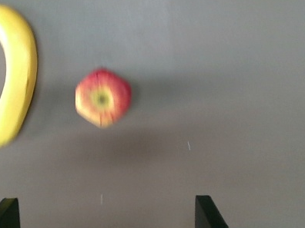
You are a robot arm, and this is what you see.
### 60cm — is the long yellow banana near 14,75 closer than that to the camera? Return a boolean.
True

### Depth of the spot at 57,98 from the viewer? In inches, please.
It's roughly 15.6in from the lens.

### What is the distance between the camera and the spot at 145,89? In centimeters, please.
Maybe 40.4cm.

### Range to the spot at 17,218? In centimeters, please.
About 14.7cm.

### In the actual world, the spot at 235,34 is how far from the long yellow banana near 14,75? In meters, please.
I'd say 0.290m.

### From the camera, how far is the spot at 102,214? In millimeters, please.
The spot at 102,214 sits about 442mm away.

